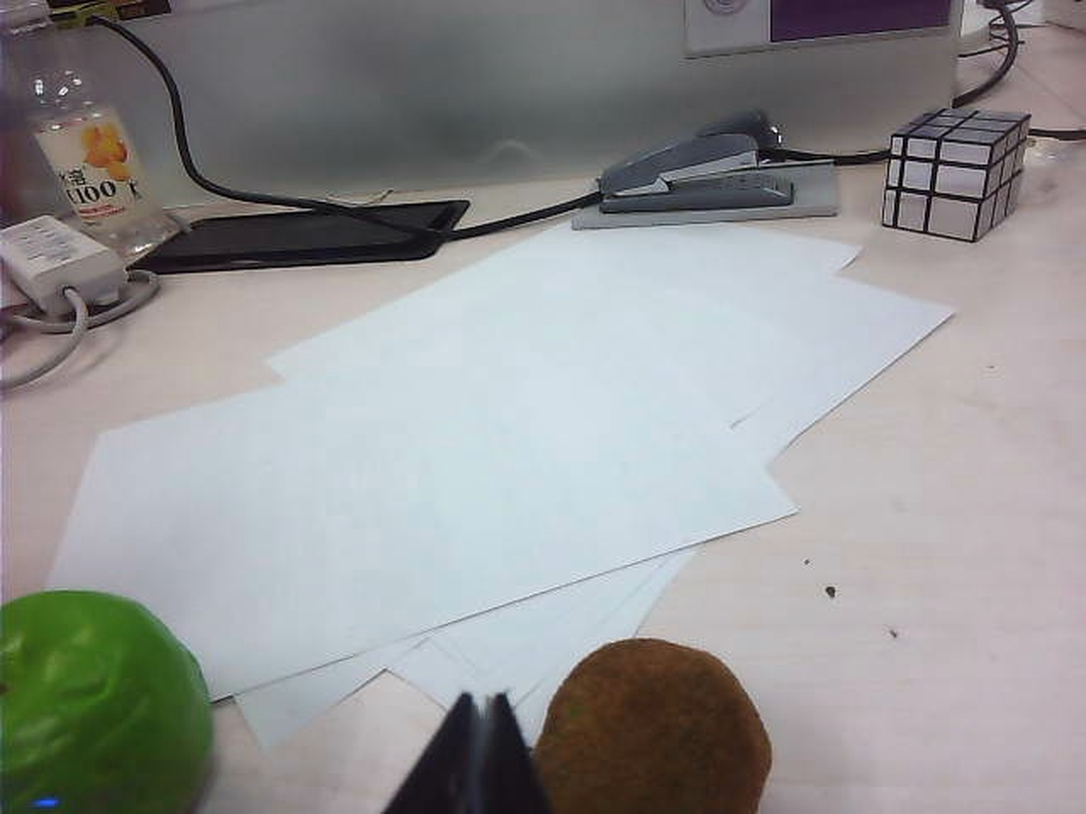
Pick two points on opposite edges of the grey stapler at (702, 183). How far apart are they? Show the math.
Physical size ≈ 6.3 cm
Opposite edges: (700, 129), (705, 220)
Size in the image = √((705 − 700)² + (220 − 129)²) = 91 px
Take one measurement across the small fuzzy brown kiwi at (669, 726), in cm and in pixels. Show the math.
Physical size ≈ 5.1 cm
Opposite edges: (545, 726), (762, 726)
Size in the image = 762 − 545 = 217 px
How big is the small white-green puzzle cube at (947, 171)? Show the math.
Physical size ≈ 7.7 cm
Opposite edges: (890, 164), (1019, 180)
Size in the image = √((1019 − 890)² + (180 − 164)²) = 130 px
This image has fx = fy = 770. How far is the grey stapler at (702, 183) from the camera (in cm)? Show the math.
Distance from the camera = focal length × physical size ÷ size in the image = 770 × 6.3 ÷ 91 = 53.3 cm
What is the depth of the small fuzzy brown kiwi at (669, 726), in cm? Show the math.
Distance from the camera = focal length × physical size ÷ size in the image = 770 × 5.1 ÷ 217 = 18.1 cm
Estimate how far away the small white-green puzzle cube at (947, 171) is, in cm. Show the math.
Distance from the camera = focal length × physical size ÷ size in the image = 770 × 7.7 ÷ 130 = 45.6 cm
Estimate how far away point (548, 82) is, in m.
0.618
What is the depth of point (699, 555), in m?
0.285
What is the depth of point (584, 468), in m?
0.335
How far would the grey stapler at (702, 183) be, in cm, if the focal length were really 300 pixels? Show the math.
Distance from the camera = focal length × physical size ÷ size in the image = 300 × 6.3 ÷ 91 = 20.8 cm
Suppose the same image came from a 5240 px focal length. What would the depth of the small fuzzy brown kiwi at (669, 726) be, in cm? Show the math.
Distance from the camera = focal length × physical size ÷ size in the image = 5240 × 5.1 ÷ 217 = 123.2 cm
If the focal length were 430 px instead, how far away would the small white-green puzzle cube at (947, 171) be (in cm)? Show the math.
Distance from the camera = focal length × physical size ÷ size in the image = 430 × 7.7 ÷ 130 = 25.5 cm
